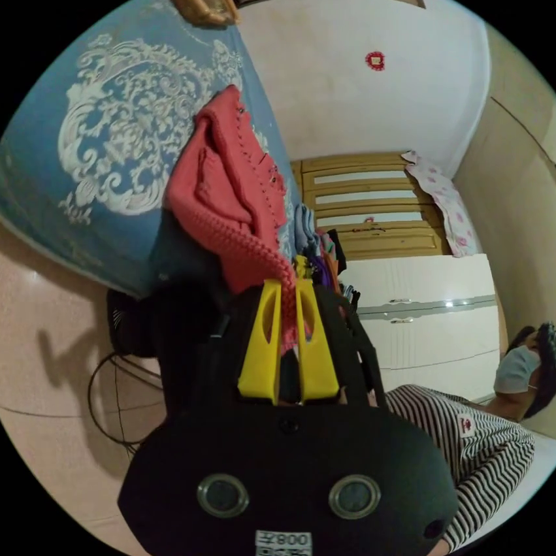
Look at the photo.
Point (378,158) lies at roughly 3.03 m from the camera.
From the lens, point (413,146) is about 2.62 m away.
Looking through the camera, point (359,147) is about 3.09 m away.
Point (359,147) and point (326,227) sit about 2.10 m from each other.
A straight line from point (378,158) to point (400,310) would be 3.15 m long.
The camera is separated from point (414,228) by 2.47 m.
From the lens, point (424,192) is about 2.54 m away.
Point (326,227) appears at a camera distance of 2.96 m.
